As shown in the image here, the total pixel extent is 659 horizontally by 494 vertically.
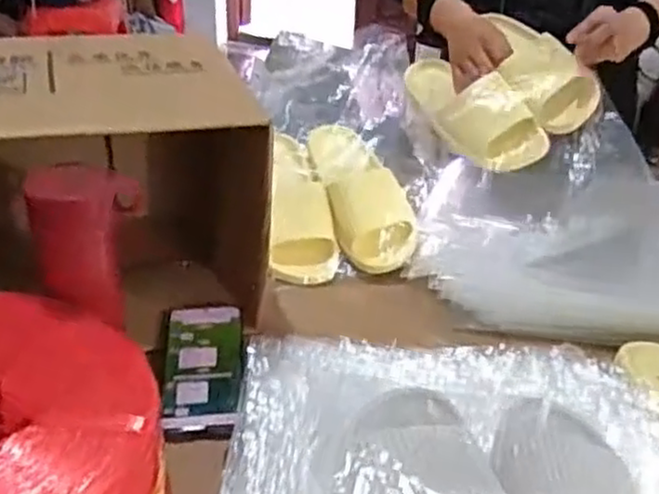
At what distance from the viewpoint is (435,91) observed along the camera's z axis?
1046 mm

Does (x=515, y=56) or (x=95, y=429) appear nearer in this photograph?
(x=95, y=429)

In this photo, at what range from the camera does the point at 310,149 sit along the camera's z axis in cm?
99.4

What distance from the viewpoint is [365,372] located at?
64.4 cm

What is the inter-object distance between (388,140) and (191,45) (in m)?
0.434

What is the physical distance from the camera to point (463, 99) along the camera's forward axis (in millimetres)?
1004

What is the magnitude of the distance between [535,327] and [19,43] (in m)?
0.642

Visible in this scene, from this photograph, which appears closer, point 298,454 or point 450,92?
point 298,454

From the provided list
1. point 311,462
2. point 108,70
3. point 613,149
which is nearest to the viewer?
point 311,462

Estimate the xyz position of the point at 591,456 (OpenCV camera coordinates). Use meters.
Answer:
(0.203, 0.162, 0.551)

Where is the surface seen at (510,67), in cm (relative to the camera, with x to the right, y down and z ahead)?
(25.5, -25.3, 100.0)

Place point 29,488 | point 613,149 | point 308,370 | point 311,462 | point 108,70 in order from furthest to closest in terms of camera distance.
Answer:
point 613,149 → point 108,70 → point 308,370 → point 311,462 → point 29,488

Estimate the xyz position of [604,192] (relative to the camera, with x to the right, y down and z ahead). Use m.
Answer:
(0.350, -0.069, 0.901)

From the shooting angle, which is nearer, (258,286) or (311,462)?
(311,462)

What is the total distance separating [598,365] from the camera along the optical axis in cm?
69.1

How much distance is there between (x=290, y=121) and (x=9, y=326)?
22.40 inches

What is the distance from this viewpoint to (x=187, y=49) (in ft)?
2.728

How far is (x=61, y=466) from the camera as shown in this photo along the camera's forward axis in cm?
46.9

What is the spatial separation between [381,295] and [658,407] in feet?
1.078

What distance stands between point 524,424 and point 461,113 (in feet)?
1.714

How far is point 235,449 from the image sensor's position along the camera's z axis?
1.892 ft

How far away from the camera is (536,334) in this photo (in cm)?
78.9

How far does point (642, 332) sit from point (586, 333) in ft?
0.204
